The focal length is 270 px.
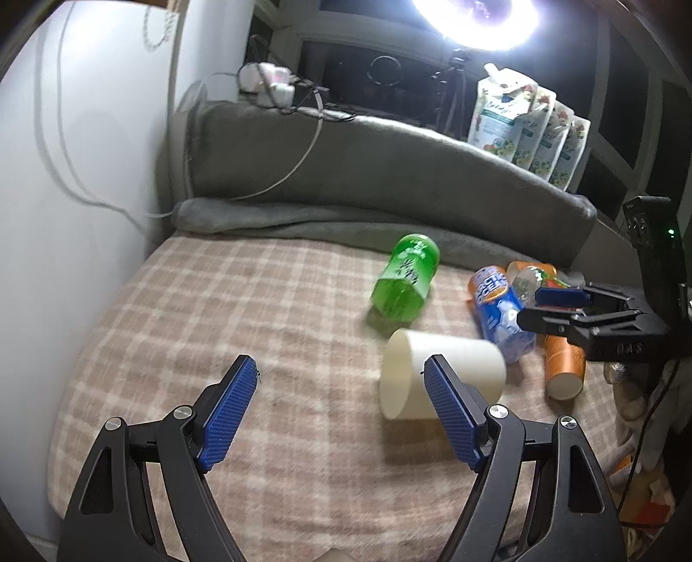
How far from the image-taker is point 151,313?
0.243m

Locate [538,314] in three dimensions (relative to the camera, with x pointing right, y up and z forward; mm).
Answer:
(152, -20, 163)

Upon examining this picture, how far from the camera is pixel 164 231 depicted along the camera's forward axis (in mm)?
407

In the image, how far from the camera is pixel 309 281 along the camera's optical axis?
1.089ft

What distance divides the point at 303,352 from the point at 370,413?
0.085 m

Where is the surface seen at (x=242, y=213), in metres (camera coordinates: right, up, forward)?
(-0.150, 0.114, 0.377)

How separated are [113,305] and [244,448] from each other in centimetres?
23.8

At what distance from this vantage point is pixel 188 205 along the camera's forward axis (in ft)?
1.152

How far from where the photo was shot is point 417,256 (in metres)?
0.310

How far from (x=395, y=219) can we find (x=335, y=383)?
0.947ft

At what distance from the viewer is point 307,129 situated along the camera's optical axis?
0.336m

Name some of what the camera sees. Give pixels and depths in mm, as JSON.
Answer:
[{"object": "green cylindrical cup", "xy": [405, 279], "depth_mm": 271}, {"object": "plain white paper cup", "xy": [470, 360], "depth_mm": 179}, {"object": "blue-and-orange printed cup", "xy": [498, 311], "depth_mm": 272}, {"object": "checked beige-and-white blanket", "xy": [242, 311], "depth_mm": 272}, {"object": "orange patterned paper cup", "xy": [562, 363], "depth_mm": 221}, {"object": "grey rolled blanket", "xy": [389, 173], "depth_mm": 381}]

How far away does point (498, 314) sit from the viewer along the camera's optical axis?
0.884ft

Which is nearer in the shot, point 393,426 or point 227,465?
point 227,465

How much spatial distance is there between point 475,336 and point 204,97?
2.054 feet

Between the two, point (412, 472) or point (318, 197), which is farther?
point (318, 197)

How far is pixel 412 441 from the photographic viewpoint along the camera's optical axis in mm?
193

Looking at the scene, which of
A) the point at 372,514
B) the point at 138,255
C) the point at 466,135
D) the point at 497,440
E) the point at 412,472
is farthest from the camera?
the point at 466,135
